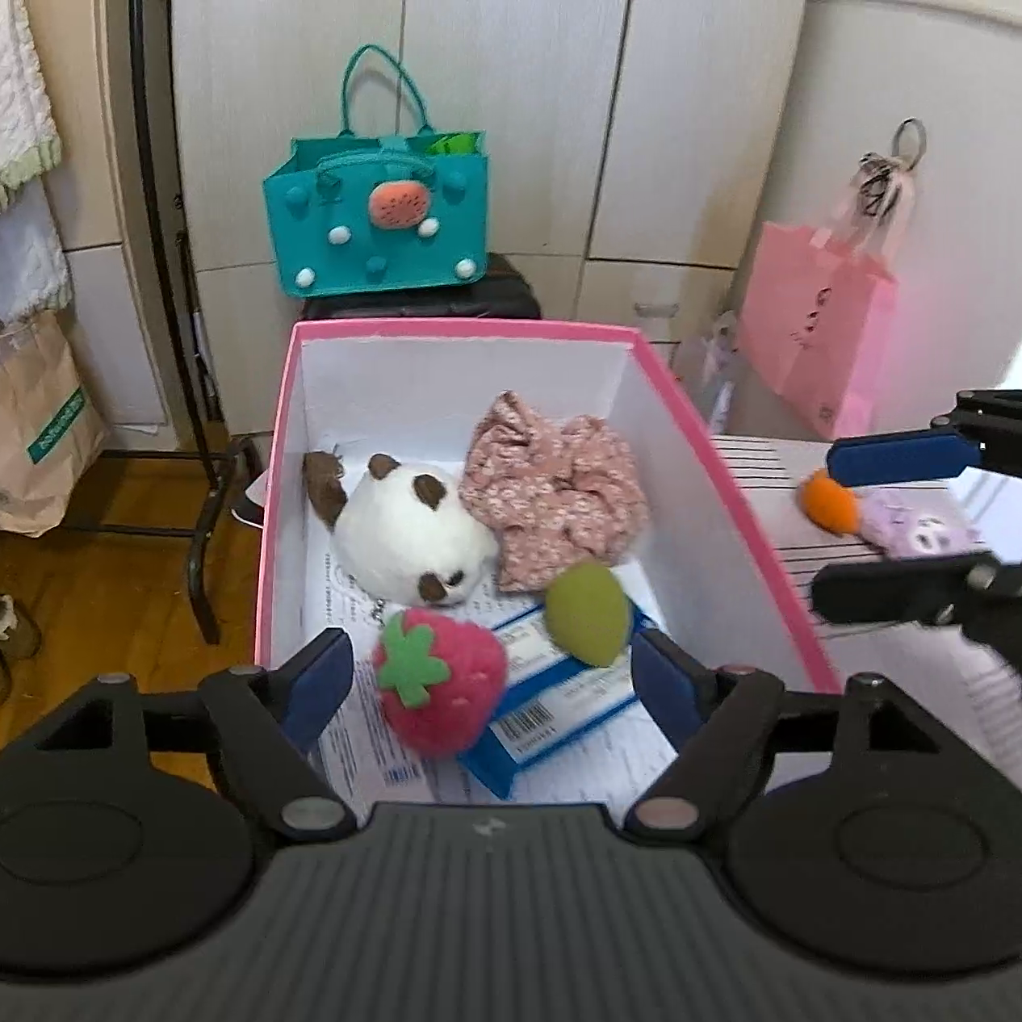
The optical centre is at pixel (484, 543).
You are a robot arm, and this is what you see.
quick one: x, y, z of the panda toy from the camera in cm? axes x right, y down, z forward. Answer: (-3.4, 1.7, 27.8)
